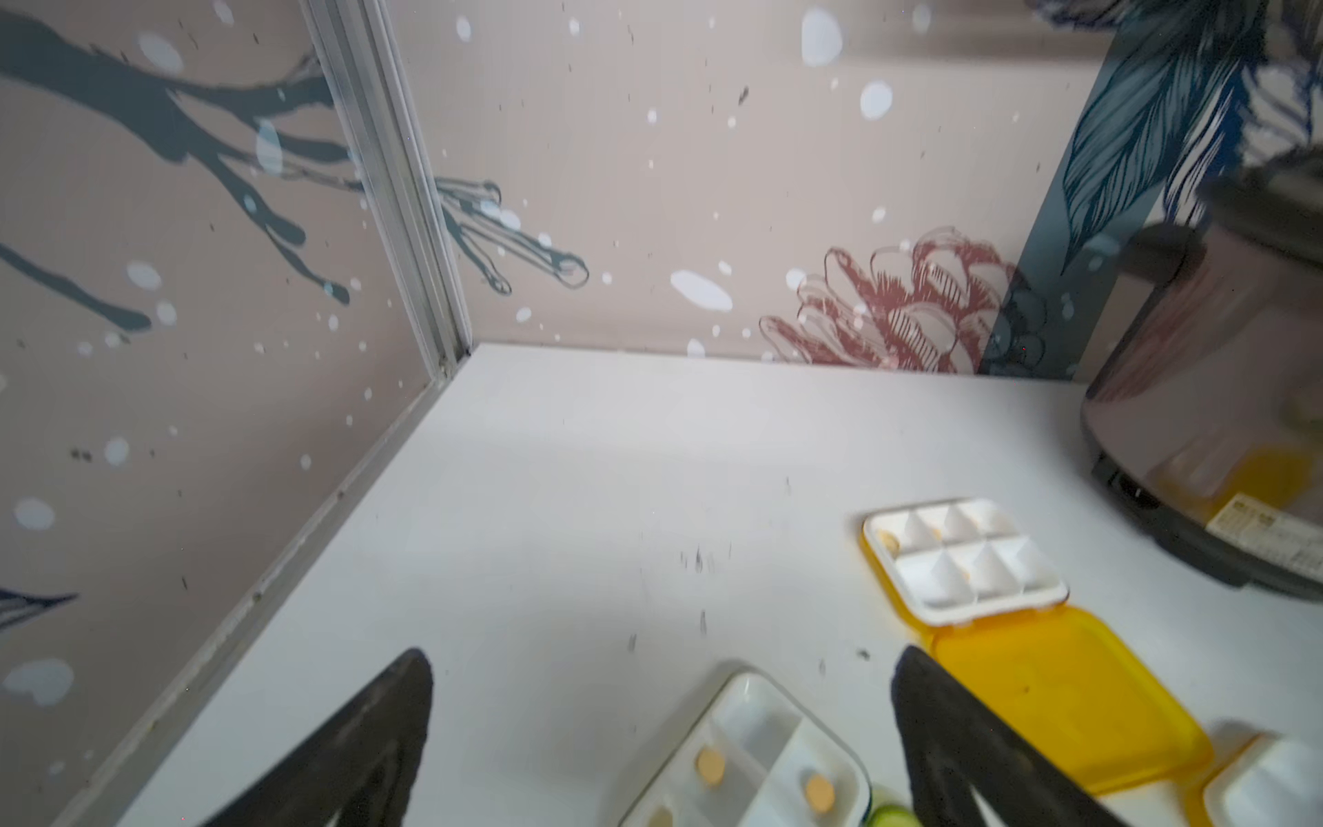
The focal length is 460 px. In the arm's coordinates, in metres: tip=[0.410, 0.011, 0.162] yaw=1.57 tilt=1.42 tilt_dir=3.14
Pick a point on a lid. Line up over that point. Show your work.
Lid: at (1044, 664)
Where the gripper would land: below the picture
Offset right in the picture ≈ 0.196 m
Offset up in the picture ≈ 0.070 m
Picture right, in the arm's axes = (cos(yaw), sin(yaw)) = (cos(1.57), sin(1.57)) = (0.001, 1.000)
Picture up, in the arm's axes = (-sin(yaw), cos(yaw)) = (-1.000, 0.001)
Move = offset right · picture right + offset up · picture up = 0.196 · (0.001, 1.000) + 0.070 · (-1.000, 0.001) = (-0.070, 0.196) m
Goal = tip + move = (0.410, 0.011) + (-0.070, 0.196) = (0.340, 0.207) m
Distance to move = √((-0.070)² + 0.196²) = 0.208 m
Lined up to begin with (within 0.02 m)? 0.208 ≥ 0.02, so no
